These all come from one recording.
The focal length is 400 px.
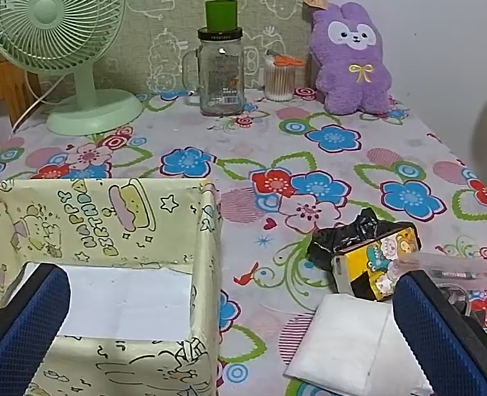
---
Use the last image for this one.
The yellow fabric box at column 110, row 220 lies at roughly 12 inches from the camera.
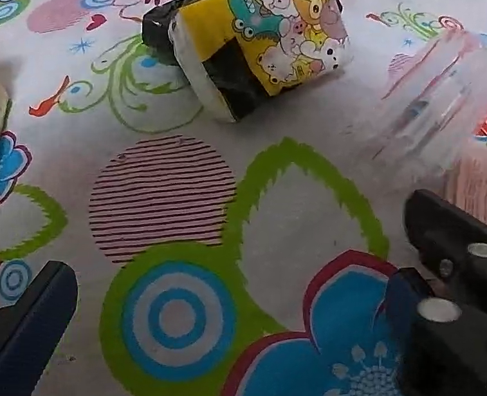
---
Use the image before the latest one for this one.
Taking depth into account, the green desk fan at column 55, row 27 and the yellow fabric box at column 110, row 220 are 13 inches apart.
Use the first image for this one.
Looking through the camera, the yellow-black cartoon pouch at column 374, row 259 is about 12 inches away.
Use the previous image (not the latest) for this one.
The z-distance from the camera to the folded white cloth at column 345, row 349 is 10 inches.
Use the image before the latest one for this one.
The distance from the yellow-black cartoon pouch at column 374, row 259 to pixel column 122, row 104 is 20 inches.
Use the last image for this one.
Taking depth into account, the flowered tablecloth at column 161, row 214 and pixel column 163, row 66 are 3 inches apart.
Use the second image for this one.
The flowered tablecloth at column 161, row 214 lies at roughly 6 inches from the camera.
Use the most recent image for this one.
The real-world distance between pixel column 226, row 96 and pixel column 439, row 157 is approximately 4 inches.
